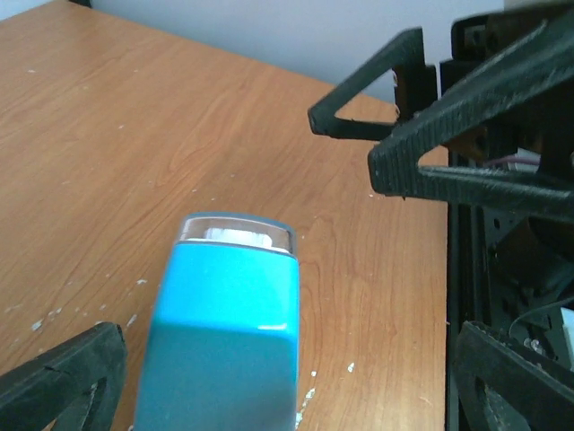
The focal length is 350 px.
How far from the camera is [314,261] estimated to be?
34.4 cm

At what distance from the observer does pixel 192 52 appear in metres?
0.564

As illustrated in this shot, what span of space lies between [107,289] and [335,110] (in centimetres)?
23.4

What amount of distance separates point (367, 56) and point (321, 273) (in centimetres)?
39.5

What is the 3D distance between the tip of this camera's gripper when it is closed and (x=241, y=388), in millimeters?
18

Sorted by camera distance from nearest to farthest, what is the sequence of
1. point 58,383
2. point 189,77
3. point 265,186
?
point 58,383 < point 265,186 < point 189,77

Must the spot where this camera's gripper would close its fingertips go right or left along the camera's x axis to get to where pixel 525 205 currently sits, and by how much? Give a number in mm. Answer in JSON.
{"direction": "right", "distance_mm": 78}

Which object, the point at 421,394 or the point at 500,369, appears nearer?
the point at 500,369

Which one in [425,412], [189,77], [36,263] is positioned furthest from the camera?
[189,77]

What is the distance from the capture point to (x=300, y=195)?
399 mm

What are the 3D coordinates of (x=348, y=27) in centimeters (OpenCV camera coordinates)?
(10.0, -29.3, 54.0)

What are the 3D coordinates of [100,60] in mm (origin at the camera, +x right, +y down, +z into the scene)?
(-268, -227, 507)

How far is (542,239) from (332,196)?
0.205m

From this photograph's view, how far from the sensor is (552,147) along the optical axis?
0.376 feet

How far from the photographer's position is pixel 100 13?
1.963ft

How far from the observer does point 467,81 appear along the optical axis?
0.109 meters

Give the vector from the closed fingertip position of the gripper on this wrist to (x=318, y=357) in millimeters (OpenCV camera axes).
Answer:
(27, 80, 190)

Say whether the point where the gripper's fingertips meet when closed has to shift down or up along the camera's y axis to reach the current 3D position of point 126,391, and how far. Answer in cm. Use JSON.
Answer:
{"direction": "down", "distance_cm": 8.9}

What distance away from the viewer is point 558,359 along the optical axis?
30.7 centimetres

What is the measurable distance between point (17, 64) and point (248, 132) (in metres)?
0.329

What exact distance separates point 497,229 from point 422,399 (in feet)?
0.737

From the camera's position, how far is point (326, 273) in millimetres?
338

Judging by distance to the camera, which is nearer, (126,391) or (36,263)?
(126,391)

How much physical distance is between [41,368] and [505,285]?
391mm

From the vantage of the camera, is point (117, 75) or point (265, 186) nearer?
point (265, 186)

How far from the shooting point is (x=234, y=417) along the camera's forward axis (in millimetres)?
100

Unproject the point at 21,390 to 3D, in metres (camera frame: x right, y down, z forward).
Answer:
(-0.046, 0.030, 0.060)
